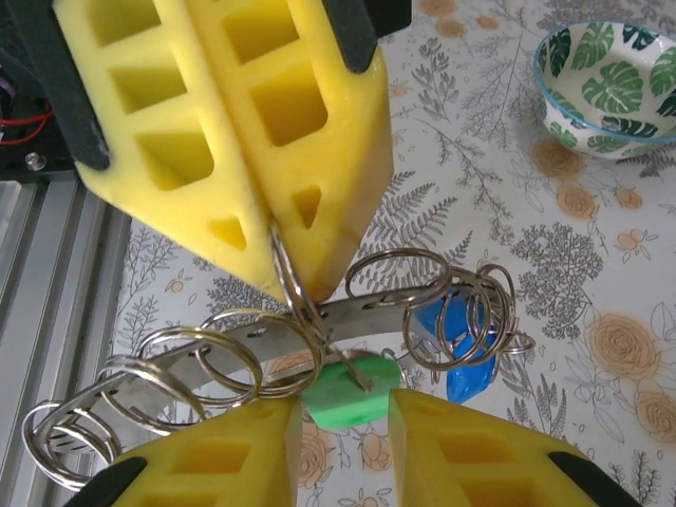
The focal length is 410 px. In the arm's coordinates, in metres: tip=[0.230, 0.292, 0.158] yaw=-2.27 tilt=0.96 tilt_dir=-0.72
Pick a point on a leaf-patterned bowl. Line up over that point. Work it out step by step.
Leaf-patterned bowl: at (604, 74)
Going straight down, the gripper lands at: (337, 455)
Error right in the picture: about 0.218 m
Error up in the picture: about 0.269 m
Picture right, in the arm's axes = (cos(yaw), sin(yaw)) = (cos(-2.27), sin(-2.27)) = (-0.644, -0.765)
Picture up, in the arm's axes = (-sin(yaw), cos(yaw)) = (0.765, -0.644)
Move = error right * picture right + error up * picture up = 0.218 * (-0.644, -0.765) + 0.269 * (0.765, -0.644) = (0.065, -0.340) m
New position = tip + move = (0.230, 0.292) + (0.065, -0.340) = (0.295, -0.048) m
Length of the move = sqrt(0.065^2 + (-0.340)^2) = 0.346 m
Lined up to begin with (within 0.02 m)? 0.346 >= 0.02, so no
